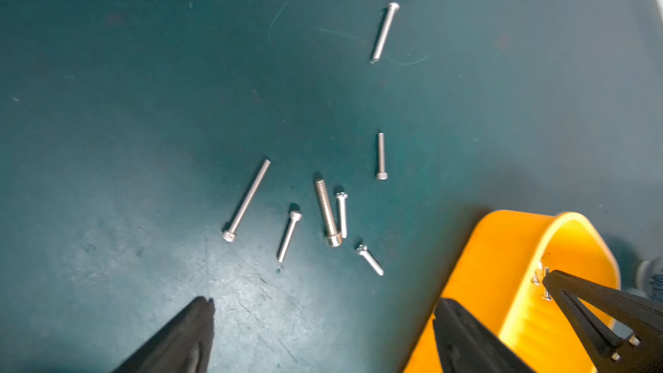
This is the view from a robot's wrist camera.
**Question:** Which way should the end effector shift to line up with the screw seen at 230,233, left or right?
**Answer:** left

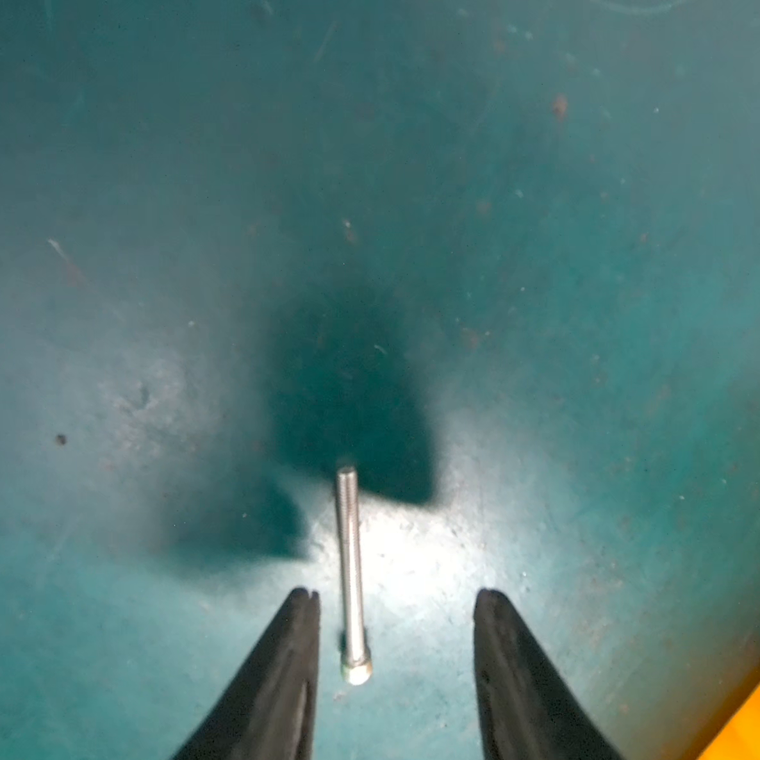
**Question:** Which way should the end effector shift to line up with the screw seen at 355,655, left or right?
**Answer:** left

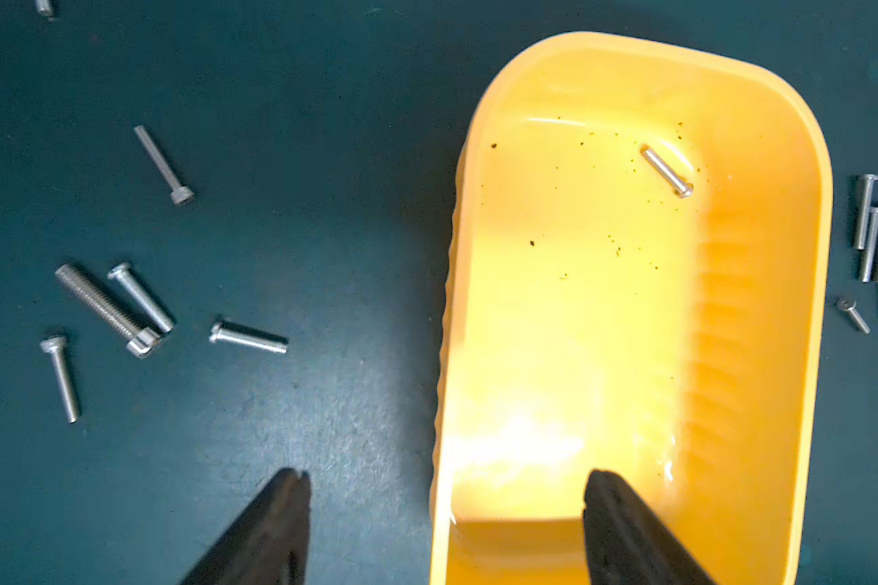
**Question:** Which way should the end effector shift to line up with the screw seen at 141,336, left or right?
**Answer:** left

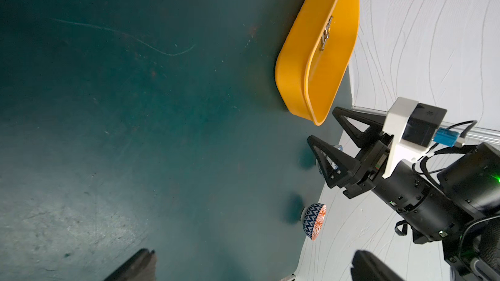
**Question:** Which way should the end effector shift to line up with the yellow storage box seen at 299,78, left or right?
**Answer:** right

